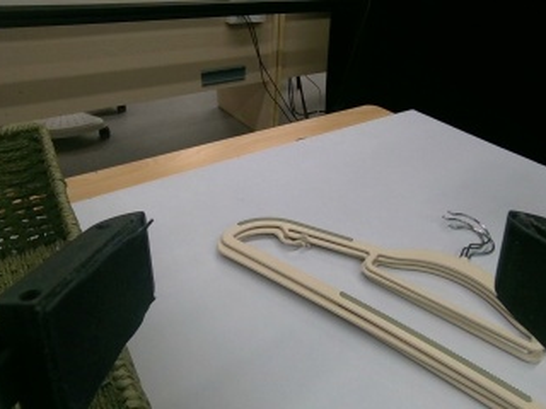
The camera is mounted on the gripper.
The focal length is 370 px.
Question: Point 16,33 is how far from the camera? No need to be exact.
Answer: Depth: 1138 millimeters.

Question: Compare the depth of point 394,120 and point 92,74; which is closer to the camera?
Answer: Point 394,120 is closer to the camera.

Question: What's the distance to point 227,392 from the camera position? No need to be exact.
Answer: Somewhere near 254 millimeters.

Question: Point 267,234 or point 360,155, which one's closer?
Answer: Looks like point 267,234.

